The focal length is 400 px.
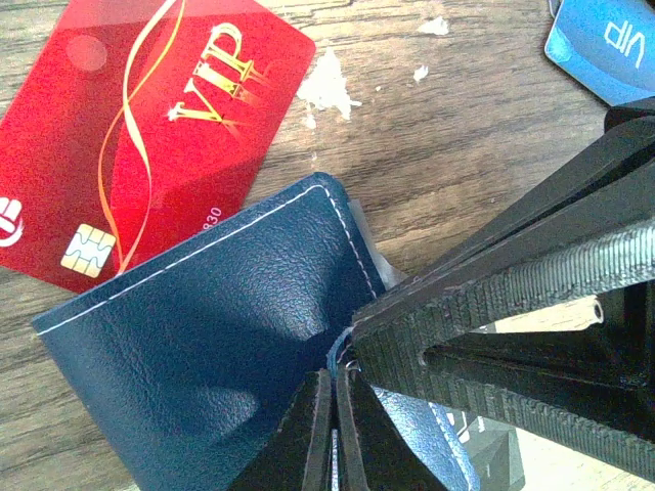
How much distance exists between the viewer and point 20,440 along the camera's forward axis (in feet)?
0.298

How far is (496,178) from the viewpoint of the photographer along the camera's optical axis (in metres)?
0.134

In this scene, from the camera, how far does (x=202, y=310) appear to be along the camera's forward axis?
8.6cm

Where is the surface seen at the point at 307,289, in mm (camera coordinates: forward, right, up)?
(93, -6, -9)

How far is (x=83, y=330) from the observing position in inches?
3.17

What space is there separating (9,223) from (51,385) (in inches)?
1.50

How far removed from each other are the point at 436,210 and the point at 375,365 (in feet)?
0.192

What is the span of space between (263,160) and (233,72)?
0.077 feet

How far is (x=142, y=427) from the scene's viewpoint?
8.5 cm

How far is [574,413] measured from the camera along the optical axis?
0.077 meters

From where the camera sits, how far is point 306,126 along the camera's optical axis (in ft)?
0.363

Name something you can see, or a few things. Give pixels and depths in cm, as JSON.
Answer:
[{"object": "red VIP card", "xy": [143, 133], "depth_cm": 9.7}, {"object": "navy card holder", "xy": [205, 347], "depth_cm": 8.6}, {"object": "blue VIP card", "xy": [604, 41], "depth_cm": 14.6}]

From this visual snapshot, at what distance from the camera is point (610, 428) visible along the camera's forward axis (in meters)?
0.074

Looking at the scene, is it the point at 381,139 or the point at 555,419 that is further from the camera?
the point at 381,139

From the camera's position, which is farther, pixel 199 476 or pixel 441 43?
pixel 441 43

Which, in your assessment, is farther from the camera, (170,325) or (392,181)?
(392,181)

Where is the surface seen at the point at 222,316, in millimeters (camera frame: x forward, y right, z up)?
(87, -24, -15)

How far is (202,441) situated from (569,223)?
0.086m
